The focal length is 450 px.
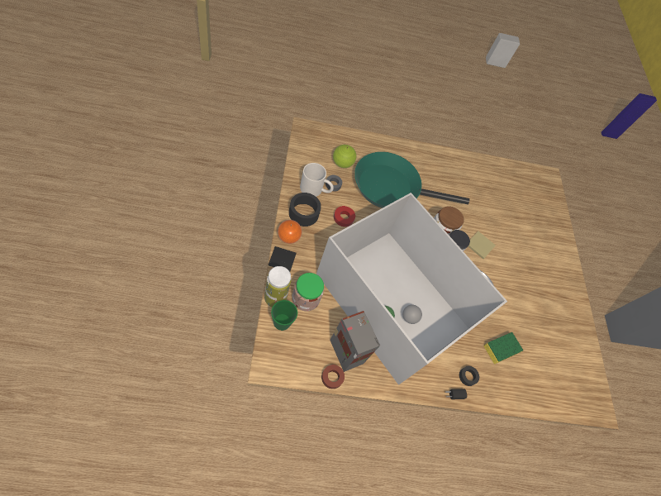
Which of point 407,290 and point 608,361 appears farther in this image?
point 608,361

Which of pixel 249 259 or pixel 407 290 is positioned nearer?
pixel 407 290

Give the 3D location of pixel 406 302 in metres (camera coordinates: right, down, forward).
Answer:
(0.234, 0.168, 1.367)

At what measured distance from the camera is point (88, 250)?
2084 mm

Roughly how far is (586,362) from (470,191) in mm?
678

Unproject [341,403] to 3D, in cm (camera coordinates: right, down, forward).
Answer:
(4.9, 67.6, 195.0)

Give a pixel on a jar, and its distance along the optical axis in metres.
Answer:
[277, 285], 1.157 metres

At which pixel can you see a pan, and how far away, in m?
(392, 180), 1.595 m

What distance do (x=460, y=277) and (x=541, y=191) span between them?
0.677m

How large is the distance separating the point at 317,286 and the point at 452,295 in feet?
1.389

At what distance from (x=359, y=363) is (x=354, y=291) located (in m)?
0.198

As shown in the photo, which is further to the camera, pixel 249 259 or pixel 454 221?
pixel 249 259

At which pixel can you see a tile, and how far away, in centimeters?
[282, 258], 136.5 centimeters

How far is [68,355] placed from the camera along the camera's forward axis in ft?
6.054

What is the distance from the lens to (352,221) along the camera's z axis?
145.8 centimetres

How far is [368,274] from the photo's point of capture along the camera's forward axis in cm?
139.2

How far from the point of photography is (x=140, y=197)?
2269 millimetres

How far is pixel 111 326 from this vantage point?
193.2 cm

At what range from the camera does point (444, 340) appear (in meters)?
1.329

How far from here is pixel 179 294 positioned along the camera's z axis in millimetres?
2057
